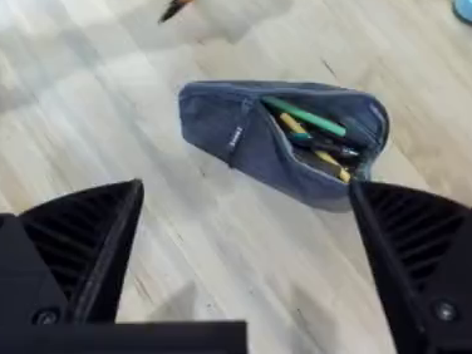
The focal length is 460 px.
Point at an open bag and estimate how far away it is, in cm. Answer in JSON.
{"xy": [260, 146], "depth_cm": 49.1}
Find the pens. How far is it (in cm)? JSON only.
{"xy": [313, 139], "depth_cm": 50.3}
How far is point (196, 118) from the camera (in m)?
0.508
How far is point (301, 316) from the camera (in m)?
0.493
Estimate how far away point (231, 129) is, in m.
0.496
